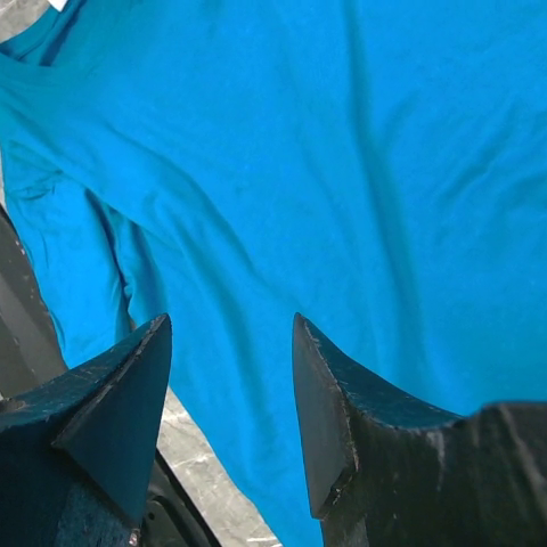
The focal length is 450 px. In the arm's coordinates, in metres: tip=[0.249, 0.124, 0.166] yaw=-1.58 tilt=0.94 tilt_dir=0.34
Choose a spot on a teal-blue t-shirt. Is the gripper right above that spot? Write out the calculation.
Teal-blue t-shirt: pixel (377, 170)
Where the gripper would land: (344, 297)
Error right in the image ≈ 0.021 m
Error up in the image ≈ 0.079 m
Image right, in the arm's axes = (cos(yaw), sin(yaw)) = (cos(-1.58), sin(-1.58)) = (-0.009, -1.000)
Image up, in the arm's axes = (-sin(yaw), cos(yaw)) = (1.000, -0.009)
Move = error right × image right + error up × image up = 0.021 × (-0.009, -1.000) + 0.079 × (1.000, -0.009) = (0.079, -0.022) m
Goal = tip + move = (0.249, 0.124) + (0.079, -0.022) = (0.328, 0.102) m
Length of the move = √(0.079² + (-0.022)²) = 0.082 m
Lined up (within 0.02 m)? 0.082 ≥ 0.02, so no
